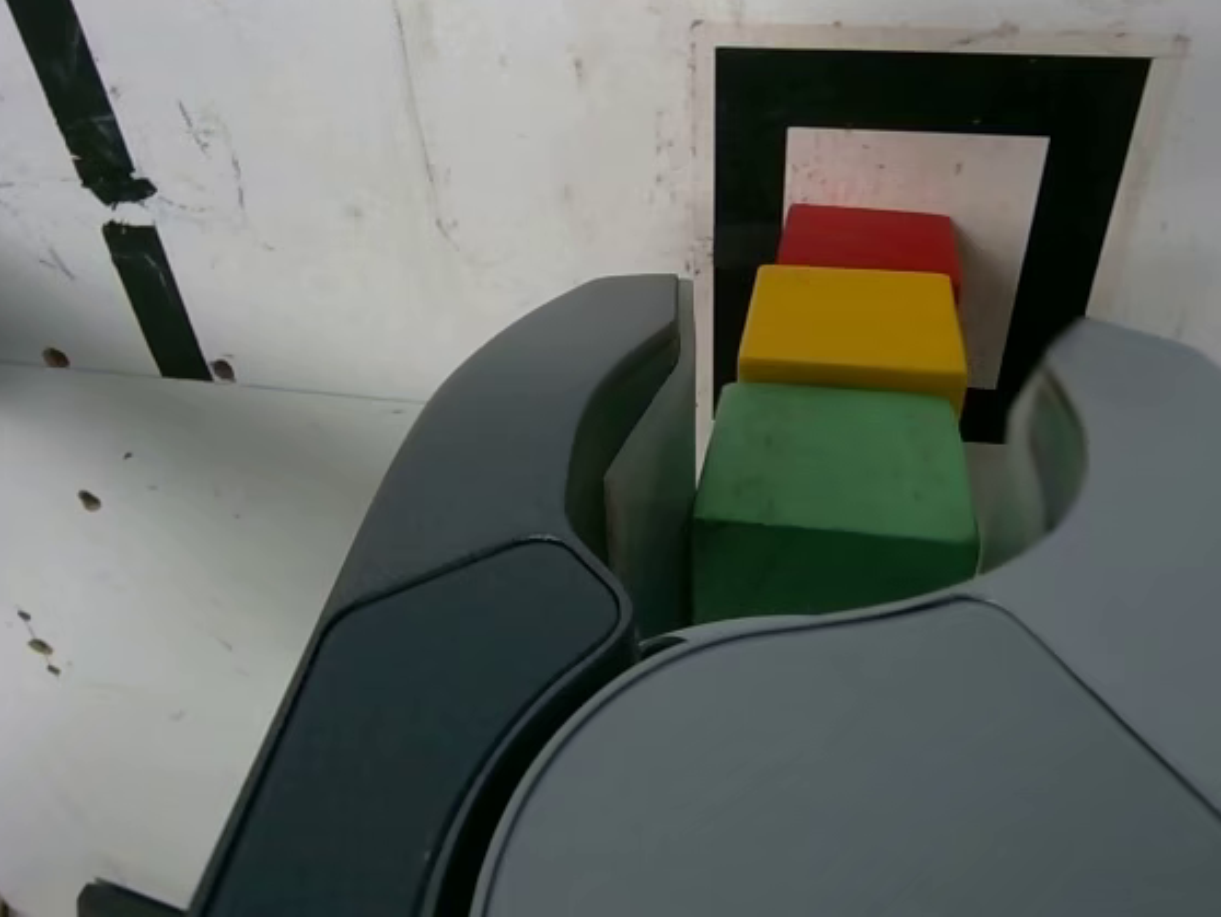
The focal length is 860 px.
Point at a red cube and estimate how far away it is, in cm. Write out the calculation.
Location: (828, 237)
Endpoints: (785, 224), (959, 258)
Apparent span = sqrt((959 - 785)**2 + (258 - 224)**2) = 177 px
Actual span ~ 4.1 cm
Distance from the camera = focal length * actual span / apparent span = 860 * 4.1 / 177 = 19.9 cm
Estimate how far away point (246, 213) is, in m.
0.248
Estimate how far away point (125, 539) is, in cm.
34.0
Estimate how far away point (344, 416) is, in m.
0.284
